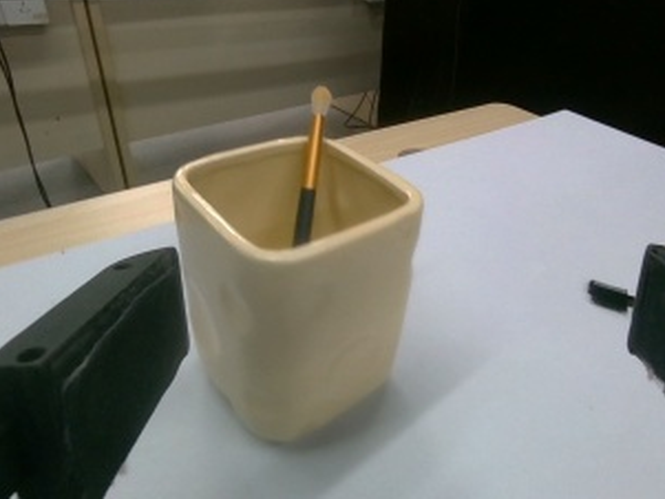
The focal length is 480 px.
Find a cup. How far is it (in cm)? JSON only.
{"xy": [299, 290], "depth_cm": 16.2}
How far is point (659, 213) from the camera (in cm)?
42.6
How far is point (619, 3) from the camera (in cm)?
103.6
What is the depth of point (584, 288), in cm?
33.1
